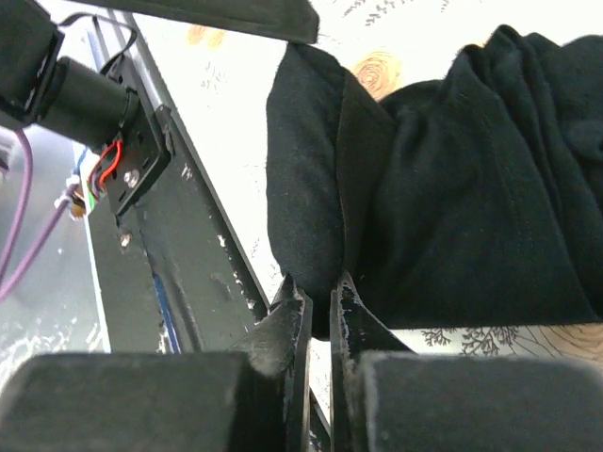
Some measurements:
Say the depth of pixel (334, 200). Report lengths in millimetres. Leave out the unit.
125
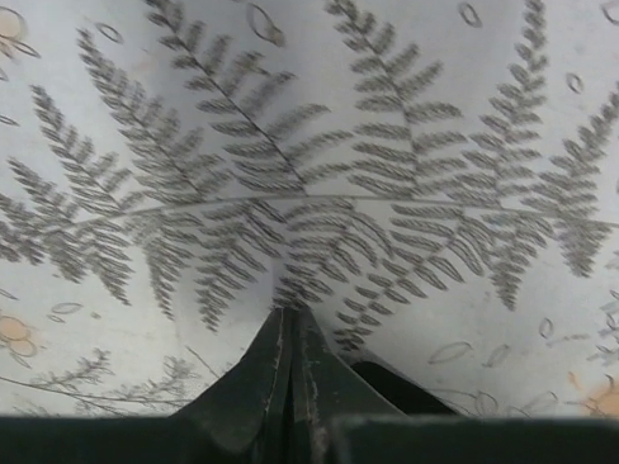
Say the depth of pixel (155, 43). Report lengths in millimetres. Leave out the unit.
113
